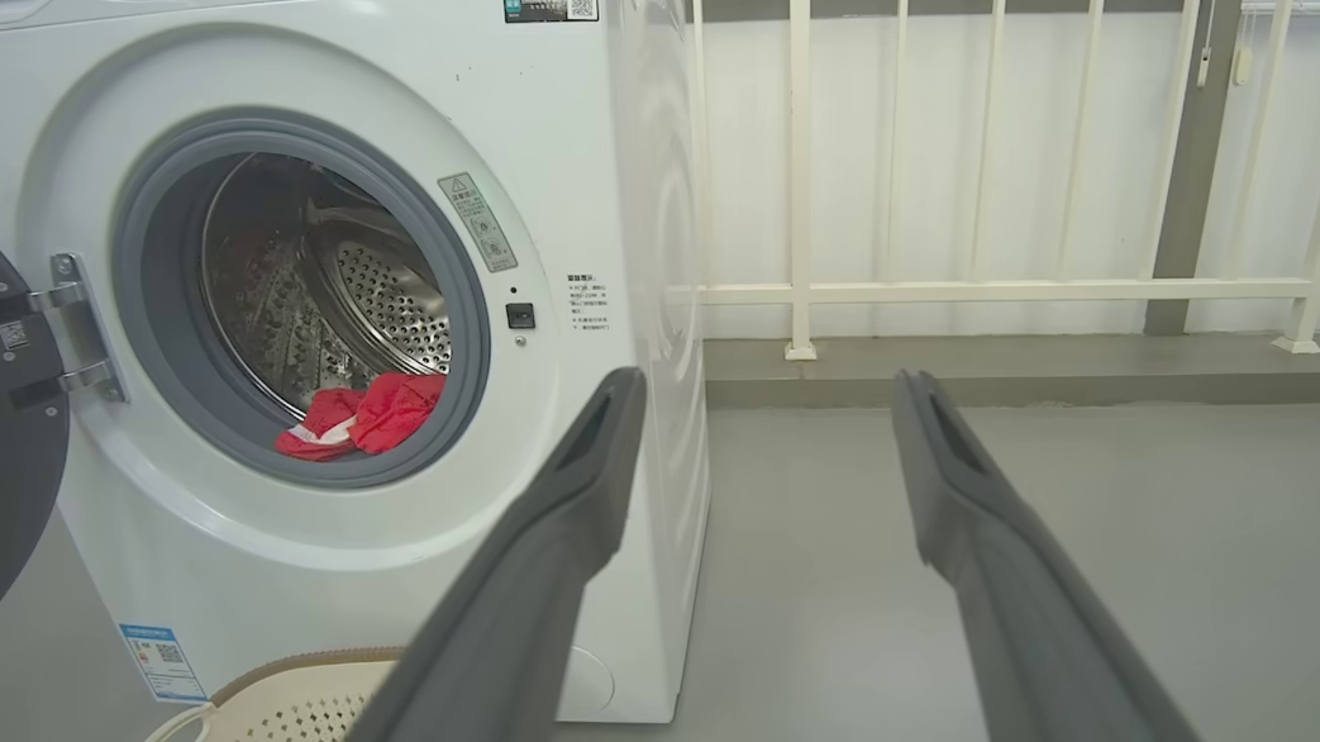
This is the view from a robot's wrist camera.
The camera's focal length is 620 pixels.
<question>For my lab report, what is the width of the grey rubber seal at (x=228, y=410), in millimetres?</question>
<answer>about 334 mm</answer>
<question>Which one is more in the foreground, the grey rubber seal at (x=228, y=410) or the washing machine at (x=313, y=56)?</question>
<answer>the washing machine</answer>
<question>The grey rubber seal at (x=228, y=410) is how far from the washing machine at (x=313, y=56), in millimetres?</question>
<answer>about 349 mm</answer>
